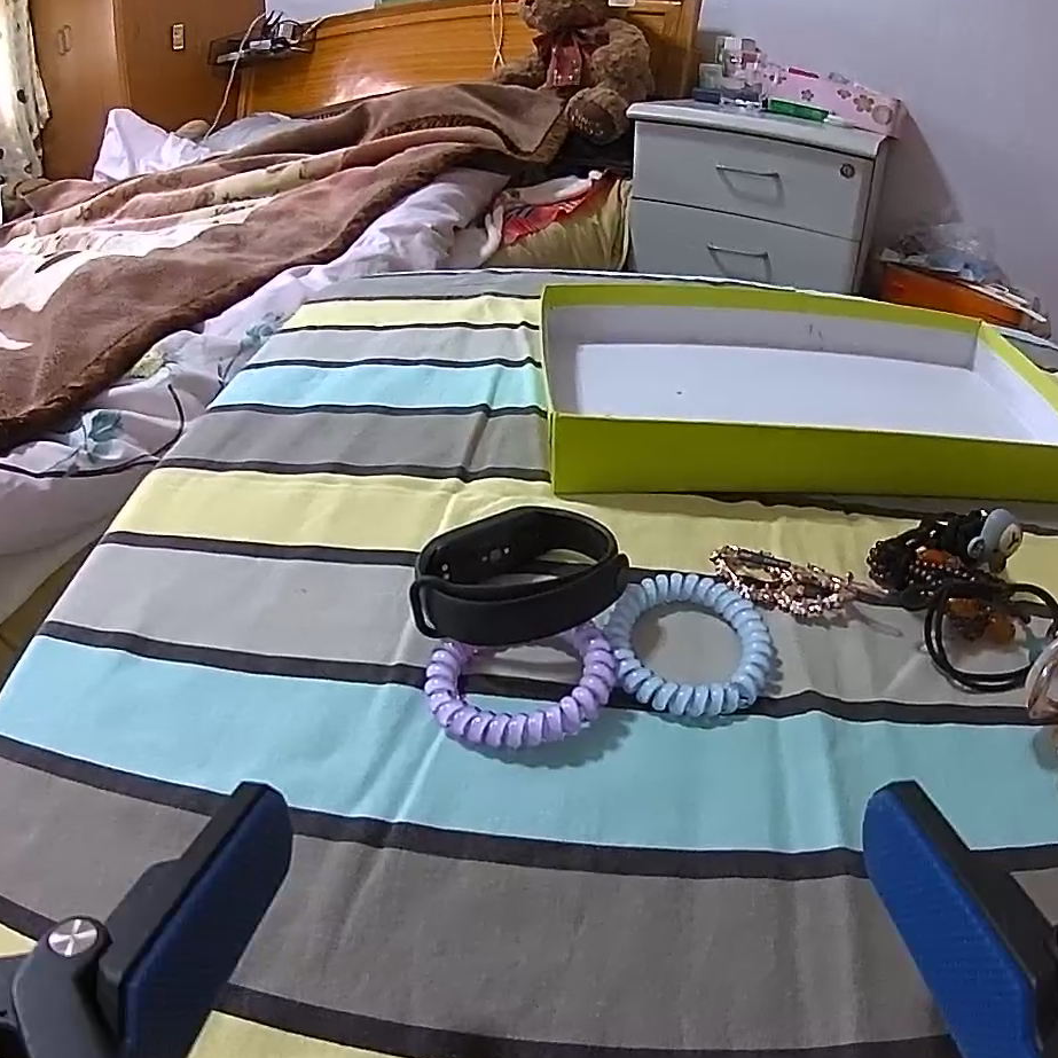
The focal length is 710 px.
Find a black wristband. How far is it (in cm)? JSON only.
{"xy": [467, 601], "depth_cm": 19.4}
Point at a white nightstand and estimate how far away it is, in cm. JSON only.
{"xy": [759, 197], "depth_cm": 95.9}
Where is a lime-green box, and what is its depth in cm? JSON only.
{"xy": [746, 389], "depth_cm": 33.5}
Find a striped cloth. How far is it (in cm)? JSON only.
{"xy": [587, 1010], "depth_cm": 13.4}
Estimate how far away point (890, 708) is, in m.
0.198
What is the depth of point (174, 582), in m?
0.229
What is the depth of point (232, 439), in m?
0.300
